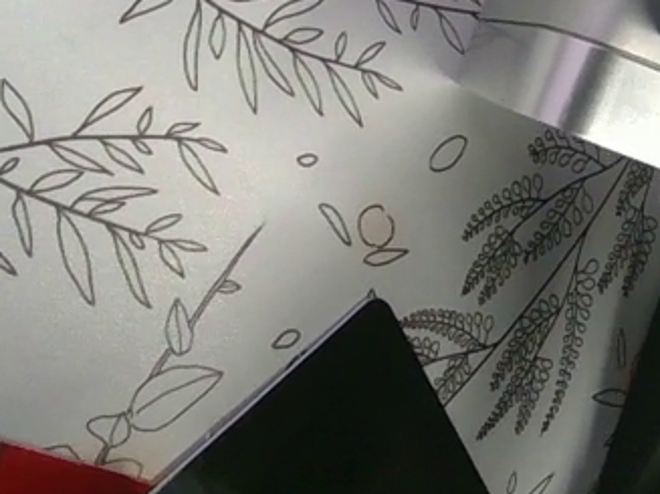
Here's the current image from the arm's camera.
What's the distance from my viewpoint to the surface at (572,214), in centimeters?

It's 14.0 centimeters away.

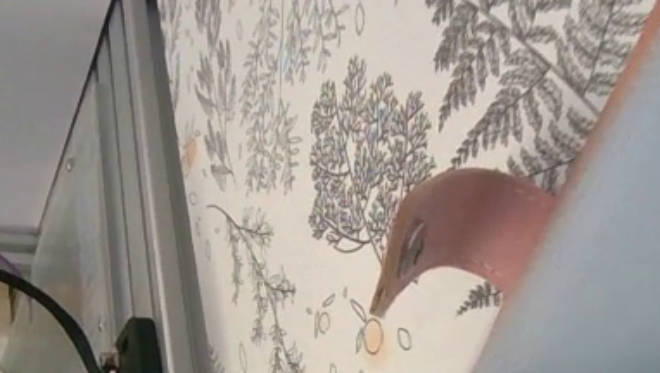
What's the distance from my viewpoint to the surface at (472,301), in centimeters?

It's 15.4 centimeters away.

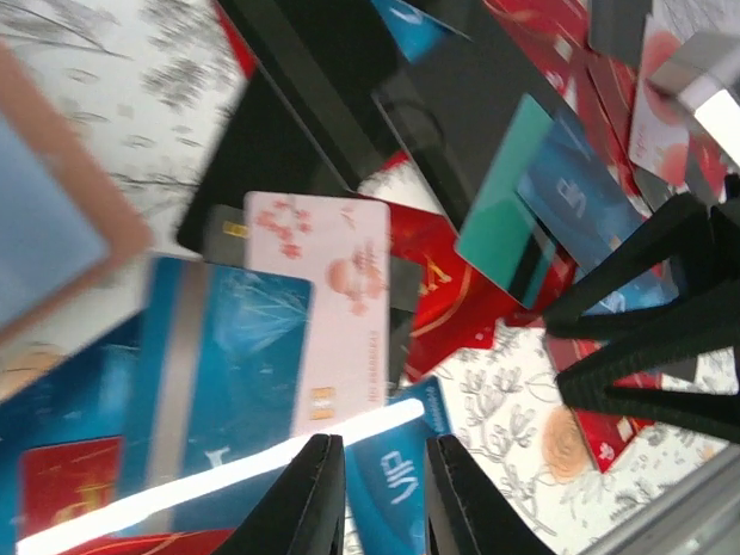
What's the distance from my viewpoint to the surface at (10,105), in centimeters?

It's 13.6 centimeters away.

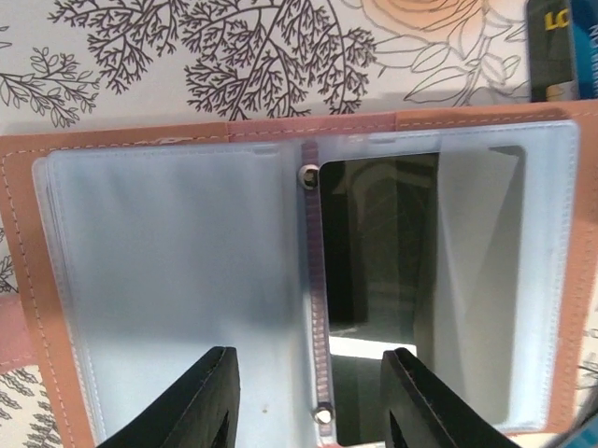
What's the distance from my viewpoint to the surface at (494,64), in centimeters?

It's 10.6 centimeters away.

